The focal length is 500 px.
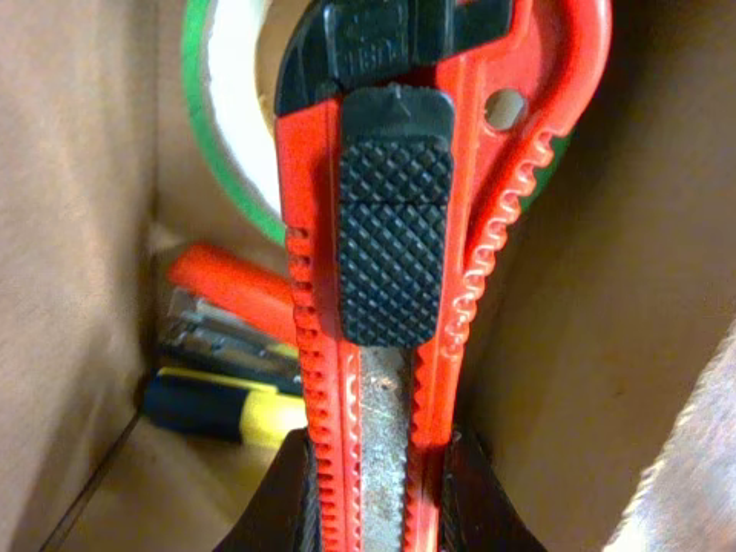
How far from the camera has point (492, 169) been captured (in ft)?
0.212

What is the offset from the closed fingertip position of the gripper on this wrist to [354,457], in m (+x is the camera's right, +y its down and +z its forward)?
(-0.004, -0.004, -0.013)

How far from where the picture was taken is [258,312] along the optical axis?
16.5 centimetres

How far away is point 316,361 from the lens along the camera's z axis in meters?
0.075

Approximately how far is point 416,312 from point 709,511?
0.256m

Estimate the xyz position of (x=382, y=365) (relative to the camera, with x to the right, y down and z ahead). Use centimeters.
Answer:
(0.2, 1.4, 7.5)

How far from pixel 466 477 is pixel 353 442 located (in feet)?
0.063

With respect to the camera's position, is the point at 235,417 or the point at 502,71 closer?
the point at 502,71

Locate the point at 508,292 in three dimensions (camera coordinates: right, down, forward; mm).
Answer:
(51, 6, 179)

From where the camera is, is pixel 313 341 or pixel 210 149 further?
pixel 210 149

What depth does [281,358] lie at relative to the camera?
18.4 cm

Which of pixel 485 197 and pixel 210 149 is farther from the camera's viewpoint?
pixel 210 149

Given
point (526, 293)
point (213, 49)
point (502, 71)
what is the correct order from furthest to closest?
point (526, 293) > point (213, 49) > point (502, 71)

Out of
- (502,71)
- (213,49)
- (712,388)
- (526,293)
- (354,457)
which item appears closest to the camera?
(502,71)

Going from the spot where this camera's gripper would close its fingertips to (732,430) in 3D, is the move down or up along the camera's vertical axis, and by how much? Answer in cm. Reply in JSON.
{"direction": "down", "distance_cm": 3.4}

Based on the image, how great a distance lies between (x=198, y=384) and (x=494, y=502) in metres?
0.139

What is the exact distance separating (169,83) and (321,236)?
118 millimetres

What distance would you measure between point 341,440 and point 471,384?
129 millimetres

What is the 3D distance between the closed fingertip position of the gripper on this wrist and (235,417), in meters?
0.093

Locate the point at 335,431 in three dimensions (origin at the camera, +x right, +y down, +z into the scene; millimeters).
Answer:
(-5, 25, 80)

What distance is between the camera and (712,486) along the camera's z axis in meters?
0.228

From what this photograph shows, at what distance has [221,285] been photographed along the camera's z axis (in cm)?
16.6

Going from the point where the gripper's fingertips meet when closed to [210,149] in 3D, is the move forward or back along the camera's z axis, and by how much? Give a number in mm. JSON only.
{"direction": "forward", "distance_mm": 24}

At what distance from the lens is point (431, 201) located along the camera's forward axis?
61 millimetres

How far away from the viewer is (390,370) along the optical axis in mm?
75

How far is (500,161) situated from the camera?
6.4cm

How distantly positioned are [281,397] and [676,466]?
0.184 m
